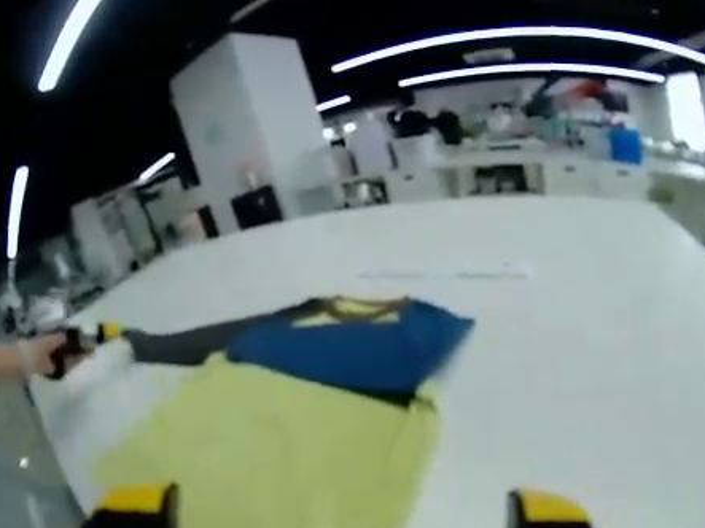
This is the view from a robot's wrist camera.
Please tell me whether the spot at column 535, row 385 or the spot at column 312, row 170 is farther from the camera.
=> the spot at column 312, row 170
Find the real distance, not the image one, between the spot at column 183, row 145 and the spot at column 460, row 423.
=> 3.687 metres
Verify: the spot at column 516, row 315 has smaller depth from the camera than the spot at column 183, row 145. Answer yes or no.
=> yes
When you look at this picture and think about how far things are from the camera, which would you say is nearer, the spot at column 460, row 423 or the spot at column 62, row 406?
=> the spot at column 460, row 423
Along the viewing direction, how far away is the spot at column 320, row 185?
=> 2.905 metres
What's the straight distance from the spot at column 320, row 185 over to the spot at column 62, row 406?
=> 2.664 metres
